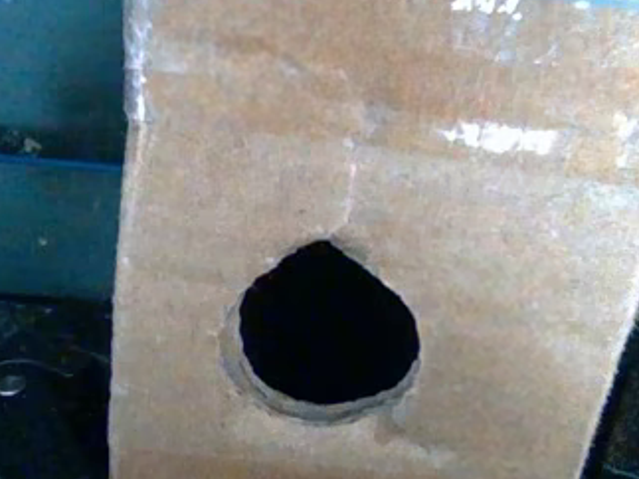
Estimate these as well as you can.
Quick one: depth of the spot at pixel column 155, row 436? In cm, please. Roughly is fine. 10
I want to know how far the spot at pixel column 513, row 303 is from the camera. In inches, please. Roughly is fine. 4
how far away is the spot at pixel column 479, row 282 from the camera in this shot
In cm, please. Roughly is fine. 9
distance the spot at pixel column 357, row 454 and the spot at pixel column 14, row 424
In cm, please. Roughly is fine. 4
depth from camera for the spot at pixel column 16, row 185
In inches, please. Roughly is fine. 8
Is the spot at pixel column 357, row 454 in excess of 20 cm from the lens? no
